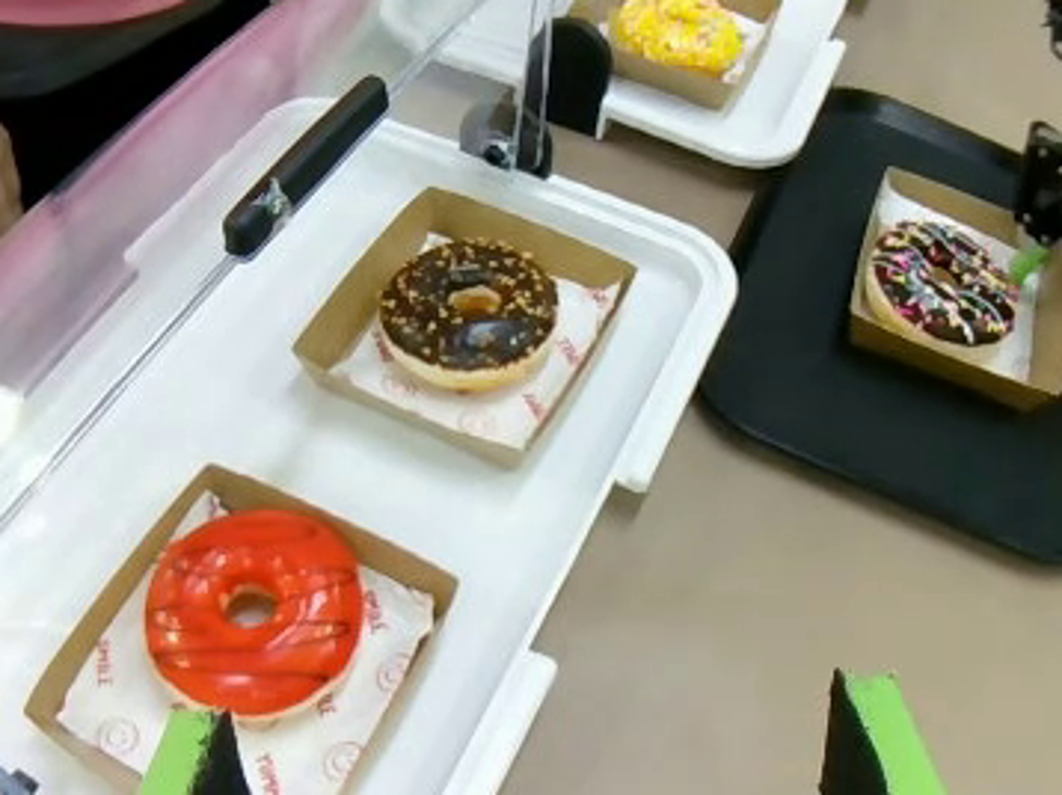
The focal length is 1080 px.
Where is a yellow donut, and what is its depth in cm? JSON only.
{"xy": [668, 25], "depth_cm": 71.5}
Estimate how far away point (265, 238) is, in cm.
33.7
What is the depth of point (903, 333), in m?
0.560
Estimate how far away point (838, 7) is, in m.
0.782
